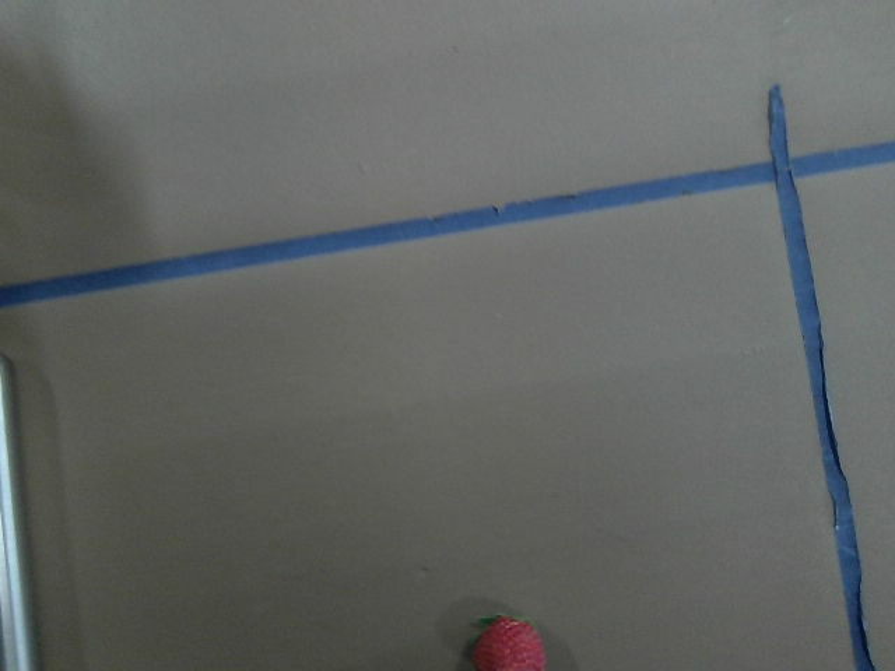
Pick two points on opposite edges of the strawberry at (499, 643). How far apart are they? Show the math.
True span ≈ 3.0 cm
Edges: (474, 643), (541, 643)
Span in pixels = 541 - 474 = 67 px
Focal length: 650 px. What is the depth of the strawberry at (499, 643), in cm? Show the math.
Distance from the camera = focal length × true span / span in pixels = 650 × 3.0 / 67 = 29.1 cm
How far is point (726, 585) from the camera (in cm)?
29.9
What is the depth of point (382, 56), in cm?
30.3
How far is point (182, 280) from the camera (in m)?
0.301
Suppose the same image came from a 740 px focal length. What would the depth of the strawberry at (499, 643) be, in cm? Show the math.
Distance from the camera = focal length × true span / span in pixels = 740 × 3.0 / 67 = 33.1 cm
